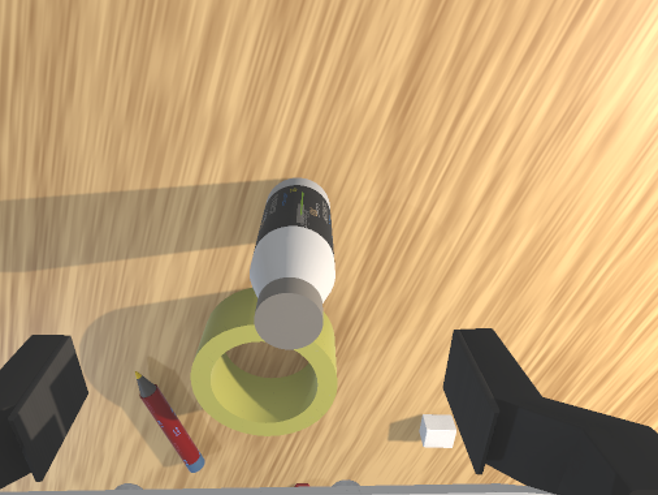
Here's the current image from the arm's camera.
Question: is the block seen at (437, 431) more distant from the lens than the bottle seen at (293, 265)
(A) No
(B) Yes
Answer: B

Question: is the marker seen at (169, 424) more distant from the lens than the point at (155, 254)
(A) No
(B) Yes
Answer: B

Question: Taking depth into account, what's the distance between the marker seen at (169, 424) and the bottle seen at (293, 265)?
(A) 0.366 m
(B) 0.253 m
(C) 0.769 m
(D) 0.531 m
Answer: B

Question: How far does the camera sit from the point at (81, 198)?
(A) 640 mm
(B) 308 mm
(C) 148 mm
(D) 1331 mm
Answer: B

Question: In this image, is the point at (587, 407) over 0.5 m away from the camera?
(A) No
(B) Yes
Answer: A

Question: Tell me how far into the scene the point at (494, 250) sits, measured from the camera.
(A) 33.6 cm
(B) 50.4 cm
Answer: A

